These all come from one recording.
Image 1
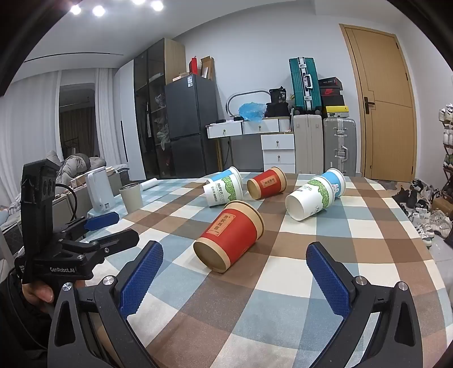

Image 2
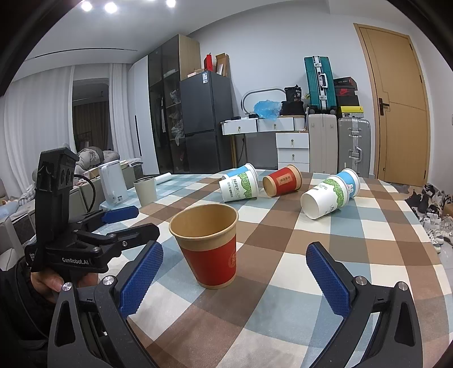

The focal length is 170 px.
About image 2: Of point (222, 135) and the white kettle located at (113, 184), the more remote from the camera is point (222, 135).
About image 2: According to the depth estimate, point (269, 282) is 18.7 cm from the camera.
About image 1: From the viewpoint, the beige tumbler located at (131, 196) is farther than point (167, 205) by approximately 10.0 cm.
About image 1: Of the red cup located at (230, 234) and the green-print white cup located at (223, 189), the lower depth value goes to the red cup.
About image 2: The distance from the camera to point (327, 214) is 32.0 cm.
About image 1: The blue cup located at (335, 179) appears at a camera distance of 35.3 cm.
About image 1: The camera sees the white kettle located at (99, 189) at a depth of 69.4 cm.
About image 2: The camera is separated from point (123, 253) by 25.5 cm.
